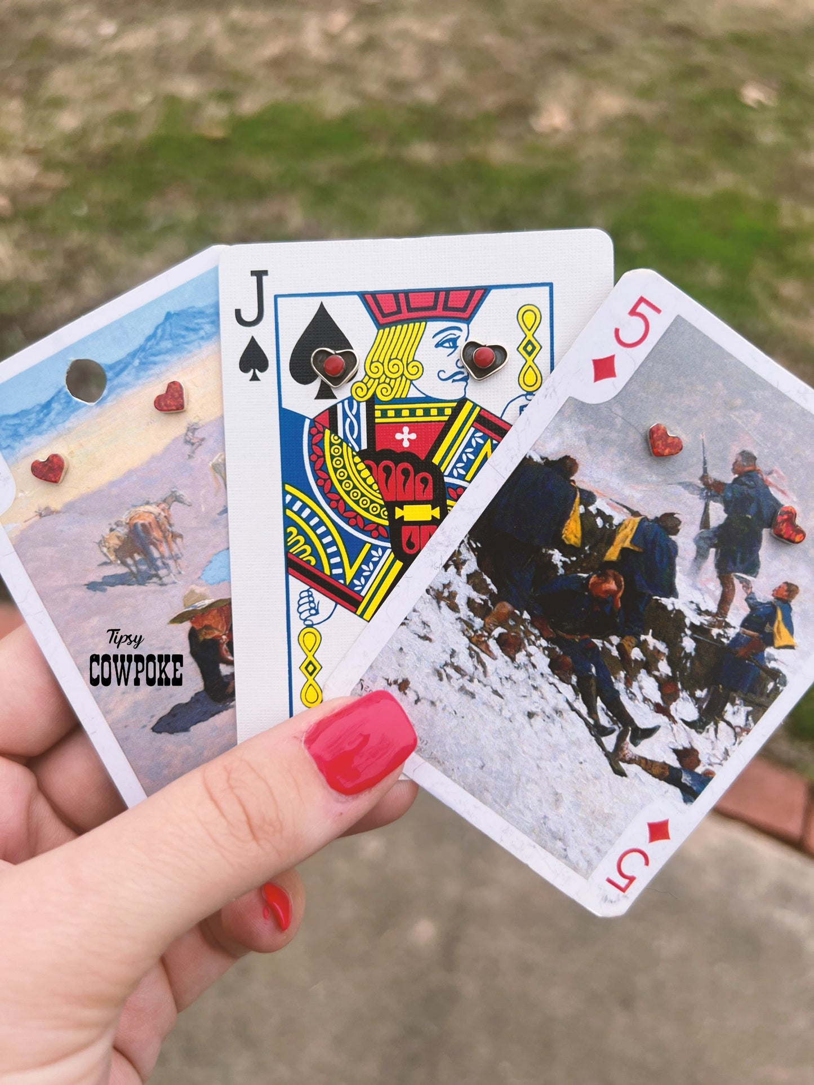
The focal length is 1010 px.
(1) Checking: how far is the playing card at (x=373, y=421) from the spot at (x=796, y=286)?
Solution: 11.1 centimetres
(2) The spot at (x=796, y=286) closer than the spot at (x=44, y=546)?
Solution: nope
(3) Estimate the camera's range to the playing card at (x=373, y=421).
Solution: 16.7 centimetres
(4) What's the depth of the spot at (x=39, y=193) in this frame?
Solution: 23.2 centimetres
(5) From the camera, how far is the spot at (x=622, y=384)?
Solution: 16.2 centimetres
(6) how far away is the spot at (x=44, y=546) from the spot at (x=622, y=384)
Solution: 10.0 centimetres
